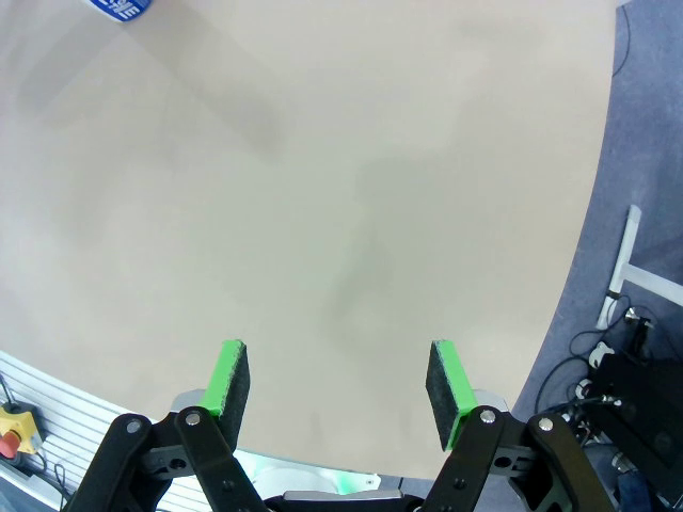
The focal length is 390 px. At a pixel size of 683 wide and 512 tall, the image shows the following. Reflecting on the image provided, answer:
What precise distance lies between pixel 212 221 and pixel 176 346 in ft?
0.404

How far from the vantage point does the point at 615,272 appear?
1162 mm

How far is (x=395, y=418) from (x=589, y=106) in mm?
362

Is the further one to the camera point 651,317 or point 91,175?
point 651,317

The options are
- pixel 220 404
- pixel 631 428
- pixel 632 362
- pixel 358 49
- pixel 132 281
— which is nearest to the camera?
pixel 220 404

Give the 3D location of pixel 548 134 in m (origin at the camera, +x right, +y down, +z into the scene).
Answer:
(0.186, -0.117, 0.302)

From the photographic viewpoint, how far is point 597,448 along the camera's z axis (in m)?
1.302

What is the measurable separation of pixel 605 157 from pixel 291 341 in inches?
51.57

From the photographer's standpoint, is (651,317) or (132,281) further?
(651,317)

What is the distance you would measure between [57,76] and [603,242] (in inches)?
59.65

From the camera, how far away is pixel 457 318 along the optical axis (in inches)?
13.18

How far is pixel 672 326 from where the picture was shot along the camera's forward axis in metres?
1.259

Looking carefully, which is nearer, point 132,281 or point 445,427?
point 445,427

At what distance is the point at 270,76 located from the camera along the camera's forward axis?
0.283 meters

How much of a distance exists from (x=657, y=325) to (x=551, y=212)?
1.526 m

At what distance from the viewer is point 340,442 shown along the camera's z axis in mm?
360

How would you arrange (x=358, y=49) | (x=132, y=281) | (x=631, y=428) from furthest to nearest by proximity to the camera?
1. (x=631, y=428)
2. (x=132, y=281)
3. (x=358, y=49)

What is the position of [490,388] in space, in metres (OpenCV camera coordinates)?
(0.148, 0.125, 0.353)

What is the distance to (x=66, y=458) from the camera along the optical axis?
516 mm

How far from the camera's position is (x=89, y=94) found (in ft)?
0.904

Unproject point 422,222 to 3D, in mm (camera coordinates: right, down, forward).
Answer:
(66, -35, 314)

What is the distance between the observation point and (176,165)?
0.295 m

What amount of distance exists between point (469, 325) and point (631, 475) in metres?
1.919
